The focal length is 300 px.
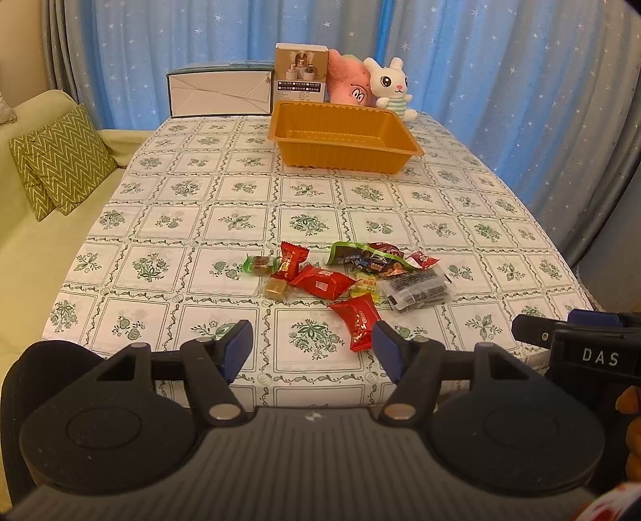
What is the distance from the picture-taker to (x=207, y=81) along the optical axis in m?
0.63

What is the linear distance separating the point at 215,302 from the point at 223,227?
4.93 inches

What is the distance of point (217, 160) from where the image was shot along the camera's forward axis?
52.6 cm

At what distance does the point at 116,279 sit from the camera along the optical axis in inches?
12.39

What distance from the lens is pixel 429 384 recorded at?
0.07m

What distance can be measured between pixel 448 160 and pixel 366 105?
0.28m

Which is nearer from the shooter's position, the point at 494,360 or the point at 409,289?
the point at 494,360

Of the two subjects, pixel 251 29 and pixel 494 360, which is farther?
pixel 251 29

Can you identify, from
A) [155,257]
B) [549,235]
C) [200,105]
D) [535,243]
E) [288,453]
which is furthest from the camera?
[549,235]

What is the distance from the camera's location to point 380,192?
1.615 ft

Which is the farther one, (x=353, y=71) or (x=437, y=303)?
(x=353, y=71)

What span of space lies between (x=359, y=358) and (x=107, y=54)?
1.50m

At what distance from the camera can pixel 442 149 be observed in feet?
2.17

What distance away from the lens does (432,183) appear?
1.767ft

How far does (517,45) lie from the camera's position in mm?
646

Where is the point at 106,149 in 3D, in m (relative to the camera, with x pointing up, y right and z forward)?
(0.470, -0.932, 1.059)

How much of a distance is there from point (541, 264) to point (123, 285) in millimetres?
625

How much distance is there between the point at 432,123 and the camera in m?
0.81

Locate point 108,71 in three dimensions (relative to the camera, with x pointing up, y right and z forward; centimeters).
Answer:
(82.8, -92.8, 93.0)

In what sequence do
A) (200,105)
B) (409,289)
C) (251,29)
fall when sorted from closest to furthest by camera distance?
(409,289)
(200,105)
(251,29)

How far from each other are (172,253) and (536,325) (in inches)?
15.25

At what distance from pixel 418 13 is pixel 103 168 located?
52.95 inches

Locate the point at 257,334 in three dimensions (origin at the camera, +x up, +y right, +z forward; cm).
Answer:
(-8.1, -5.6, 29.1)
